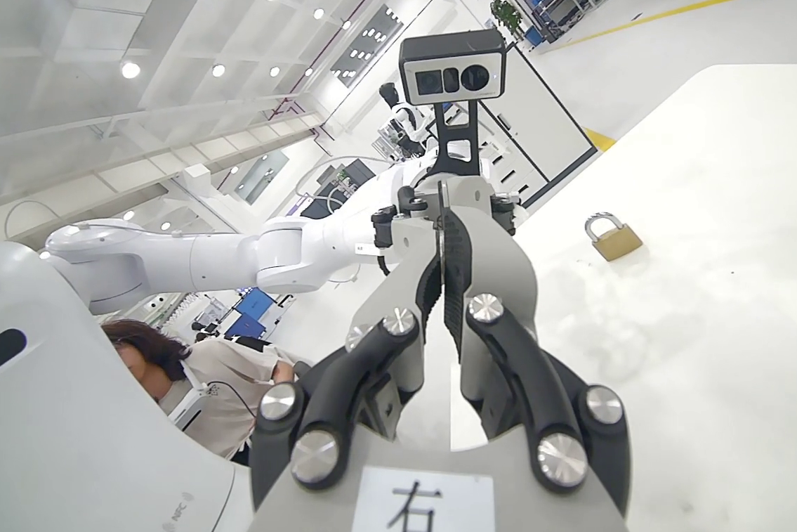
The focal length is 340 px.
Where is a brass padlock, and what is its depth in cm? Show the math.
Position in the image: (617, 242)
Endpoints: (595, 248), (623, 224)
Span in the image = √((623 − 595)² + (248 − 224)²) = 37 px
Actual span ≈ 4.0 cm
Distance from the camera = focal length × actual span / span in the image = 340 × 4.0 / 37 = 36.8 cm
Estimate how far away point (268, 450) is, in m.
0.07
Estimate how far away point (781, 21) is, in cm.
160.8
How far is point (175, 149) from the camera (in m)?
4.90
